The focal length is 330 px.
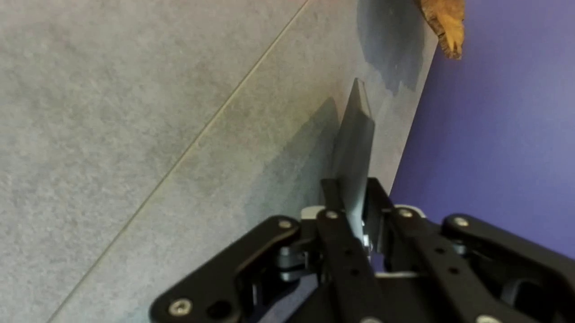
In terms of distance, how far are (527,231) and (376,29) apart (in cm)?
25.0

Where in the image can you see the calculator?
(357,135)

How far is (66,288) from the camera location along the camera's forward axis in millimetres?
103

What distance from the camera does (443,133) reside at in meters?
0.440

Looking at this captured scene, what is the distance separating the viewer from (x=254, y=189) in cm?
17.5

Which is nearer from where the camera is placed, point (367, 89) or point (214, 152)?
point (214, 152)

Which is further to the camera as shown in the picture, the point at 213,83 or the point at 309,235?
the point at 213,83

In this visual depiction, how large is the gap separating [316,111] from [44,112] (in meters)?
0.156

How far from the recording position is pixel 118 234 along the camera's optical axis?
0.116m

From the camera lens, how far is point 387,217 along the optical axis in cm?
12.7

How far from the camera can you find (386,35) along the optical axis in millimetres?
325

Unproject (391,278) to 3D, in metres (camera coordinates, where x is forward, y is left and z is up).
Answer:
(0.094, -0.029, -0.033)

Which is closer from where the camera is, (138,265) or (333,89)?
(138,265)

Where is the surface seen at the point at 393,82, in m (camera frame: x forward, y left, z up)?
(0.353, -0.111, 0.086)

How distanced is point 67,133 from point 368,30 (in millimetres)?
254

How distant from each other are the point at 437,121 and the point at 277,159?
343mm

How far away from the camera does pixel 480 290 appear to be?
0.078 m

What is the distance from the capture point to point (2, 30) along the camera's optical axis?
0.088 meters
